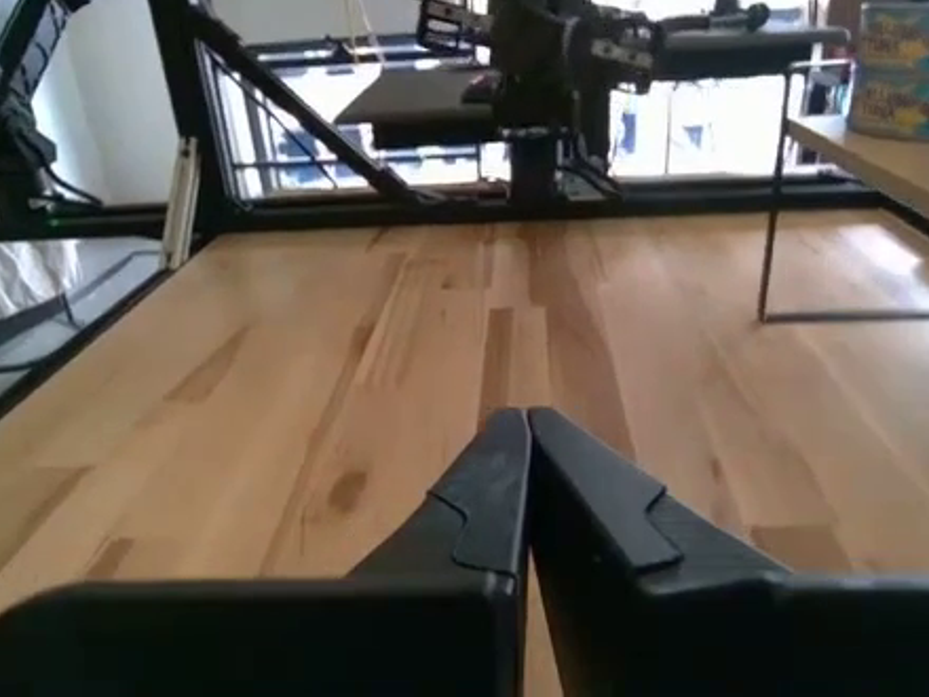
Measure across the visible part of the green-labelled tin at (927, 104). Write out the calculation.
True size ≈ 3.3 cm
Edge pixels: (927, 140), (928, 77)
Size in the image = √((928 − 927)² + (140 − 77)²) = 63 px
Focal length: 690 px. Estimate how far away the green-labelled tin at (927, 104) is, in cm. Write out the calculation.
Depth = focal length × true size ÷ size in the image = 690 × 3.3 ÷ 63 = 36.1 cm
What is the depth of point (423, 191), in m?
0.759
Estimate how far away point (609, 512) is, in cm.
7.1
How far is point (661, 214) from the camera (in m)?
0.743
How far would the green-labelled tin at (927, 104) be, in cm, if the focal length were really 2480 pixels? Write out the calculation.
Depth = focal length × true size ÷ size in the image = 2480 × 3.3 ÷ 63 = 129.9 cm
